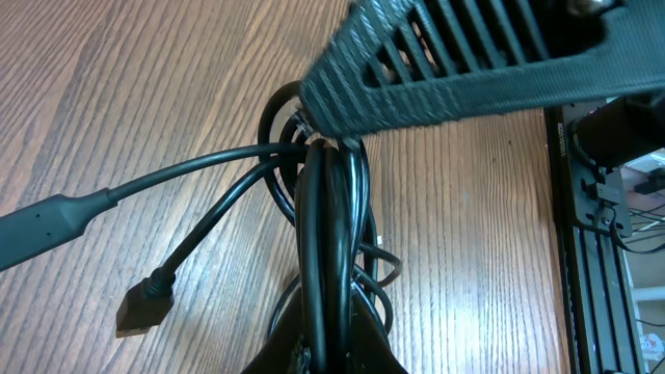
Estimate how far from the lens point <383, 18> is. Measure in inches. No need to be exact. The depth is 3 in.
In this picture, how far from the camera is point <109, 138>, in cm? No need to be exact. The depth is 27 cm.
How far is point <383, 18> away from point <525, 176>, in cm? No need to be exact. My estimate is 36 cm.
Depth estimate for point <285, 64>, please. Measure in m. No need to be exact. 0.34 m.
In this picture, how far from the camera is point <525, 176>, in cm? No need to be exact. Point <525, 176> sits about 37 cm away.
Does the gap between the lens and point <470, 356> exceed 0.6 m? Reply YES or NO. NO
